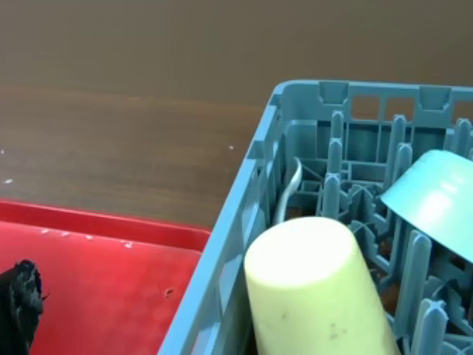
Estimate the vertical offset, in the gripper's own frame, from the end-effector axis to the yellow cup.
1. up: 4 in 2. down: 4 in
Answer: 2.
How far forward of the tool tip is the yellow cup, along the tool axis?
1. 3 in 2. 2 in
Answer: 1.
Identify whether the yellow cup is left or right of the gripper in the image.
1. left 2. right
Answer: 2.
